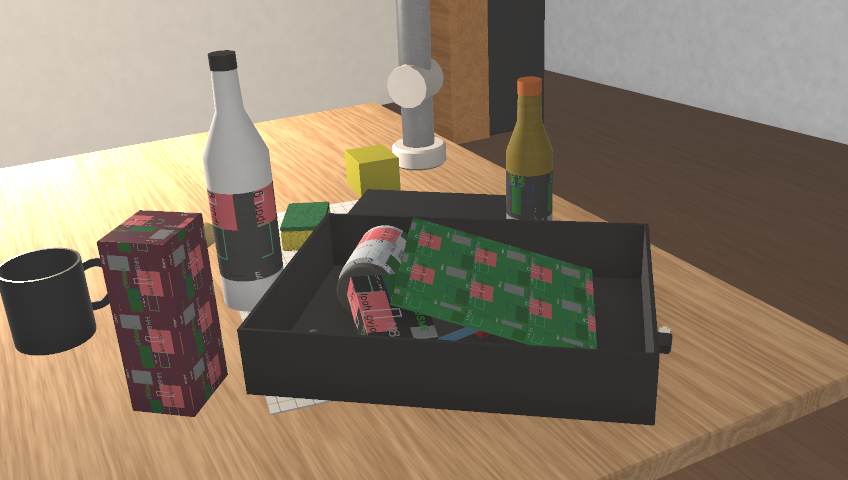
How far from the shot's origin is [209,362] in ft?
2.900

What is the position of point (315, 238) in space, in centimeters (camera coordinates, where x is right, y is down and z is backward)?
(-13.2, -0.2, -107.2)

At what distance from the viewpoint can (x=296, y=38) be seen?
4.532 meters

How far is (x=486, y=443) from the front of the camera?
0.802 metres

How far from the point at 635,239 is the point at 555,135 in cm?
329.5

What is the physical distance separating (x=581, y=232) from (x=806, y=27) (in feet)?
11.258

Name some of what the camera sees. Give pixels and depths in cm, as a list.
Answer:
- box (164, 311): 81.5 cm

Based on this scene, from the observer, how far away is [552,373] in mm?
810

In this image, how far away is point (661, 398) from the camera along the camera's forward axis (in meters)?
0.853

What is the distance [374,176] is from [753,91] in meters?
3.437

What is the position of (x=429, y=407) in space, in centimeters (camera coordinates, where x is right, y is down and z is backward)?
(0.5, 16.2, -85.2)

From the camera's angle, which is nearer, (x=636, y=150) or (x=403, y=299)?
(x=403, y=299)

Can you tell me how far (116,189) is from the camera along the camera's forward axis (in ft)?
4.833

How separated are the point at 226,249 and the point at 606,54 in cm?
436.9

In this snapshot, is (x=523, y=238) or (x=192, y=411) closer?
(x=192, y=411)

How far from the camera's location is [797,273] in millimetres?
2837

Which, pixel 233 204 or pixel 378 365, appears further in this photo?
pixel 233 204

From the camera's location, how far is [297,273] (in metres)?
1.012
